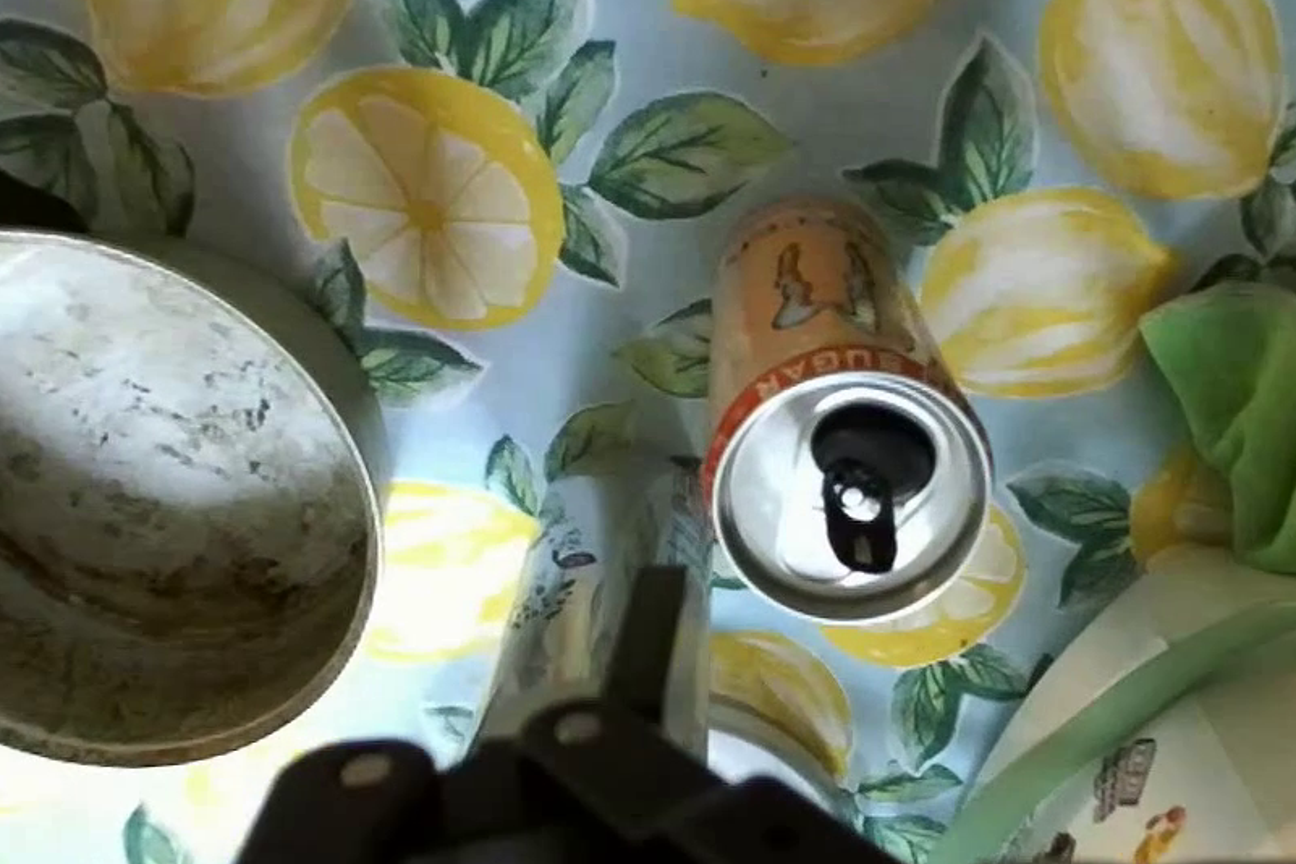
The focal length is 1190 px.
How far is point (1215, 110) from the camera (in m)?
0.350
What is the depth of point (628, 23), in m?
0.332
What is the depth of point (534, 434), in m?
0.384
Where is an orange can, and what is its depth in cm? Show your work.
Position in the image: (847, 470)
Opposite edges: (711, 404), (978, 420)
Apparent size = sqrt((978 - 711)^2 + (420 - 404)^2) = 267 px
Physical size ≈ 5.2 cm
Distance = focal length * physical size / apparent size = 1190 * 5.2 / 267 = 23.2 cm
